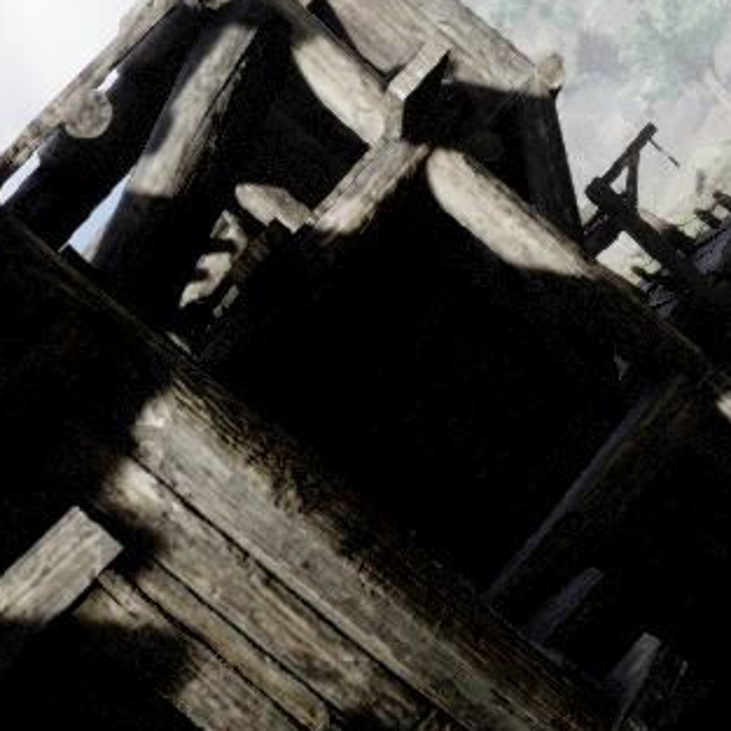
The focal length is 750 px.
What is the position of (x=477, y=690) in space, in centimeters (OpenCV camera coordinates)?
(42, 124, 266)

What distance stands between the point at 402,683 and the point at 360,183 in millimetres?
3828

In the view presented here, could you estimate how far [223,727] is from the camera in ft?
8.81

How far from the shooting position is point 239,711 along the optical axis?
269 centimetres

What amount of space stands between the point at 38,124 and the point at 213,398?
319cm

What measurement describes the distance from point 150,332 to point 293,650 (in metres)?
1.34

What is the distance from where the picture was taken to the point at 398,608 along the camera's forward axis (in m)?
2.71

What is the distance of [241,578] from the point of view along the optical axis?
2837 mm

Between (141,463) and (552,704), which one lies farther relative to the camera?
(141,463)

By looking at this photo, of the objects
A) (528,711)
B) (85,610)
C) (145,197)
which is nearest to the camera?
(528,711)

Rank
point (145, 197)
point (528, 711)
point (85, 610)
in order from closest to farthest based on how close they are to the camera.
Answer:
point (528, 711), point (85, 610), point (145, 197)

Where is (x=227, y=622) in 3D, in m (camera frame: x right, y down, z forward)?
(-0.52, 0.98, 2.81)

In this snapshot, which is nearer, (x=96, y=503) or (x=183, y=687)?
(x=183, y=687)

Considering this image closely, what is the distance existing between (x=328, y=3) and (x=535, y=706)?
303 inches

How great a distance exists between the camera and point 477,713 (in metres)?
2.67

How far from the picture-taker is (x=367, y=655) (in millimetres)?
2764

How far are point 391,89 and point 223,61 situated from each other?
126 cm

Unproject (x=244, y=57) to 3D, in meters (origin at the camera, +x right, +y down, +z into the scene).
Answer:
(-0.76, -2.00, 5.80)

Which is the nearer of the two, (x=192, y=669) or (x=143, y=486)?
(x=192, y=669)

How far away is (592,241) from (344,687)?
67.4 ft

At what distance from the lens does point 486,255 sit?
1168 cm

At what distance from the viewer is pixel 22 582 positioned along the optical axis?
9.13ft

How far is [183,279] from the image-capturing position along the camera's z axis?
18.6ft
